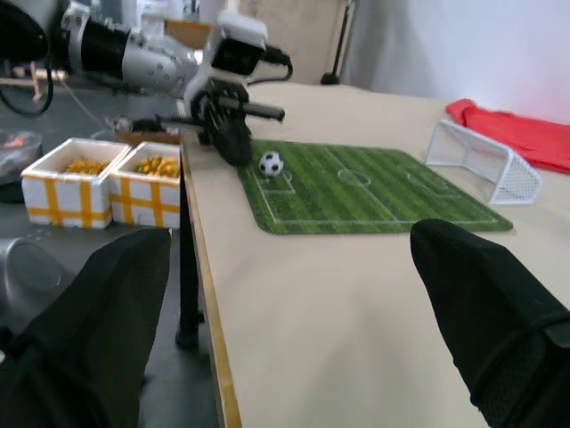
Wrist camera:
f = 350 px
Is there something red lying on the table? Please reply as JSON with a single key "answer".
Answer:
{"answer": "yes"}
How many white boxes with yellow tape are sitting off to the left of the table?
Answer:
There are two white boxes with yellow tape.
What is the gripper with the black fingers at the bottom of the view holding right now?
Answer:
Nothing
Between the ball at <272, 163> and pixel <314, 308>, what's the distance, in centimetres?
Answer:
approximately 16.5cm
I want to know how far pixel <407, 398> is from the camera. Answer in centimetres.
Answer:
approximately 14.6cm
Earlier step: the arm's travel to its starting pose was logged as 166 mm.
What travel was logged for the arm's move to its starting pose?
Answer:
The logged travel was 166 mm.
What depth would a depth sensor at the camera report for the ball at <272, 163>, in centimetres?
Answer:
approximately 31.8cm
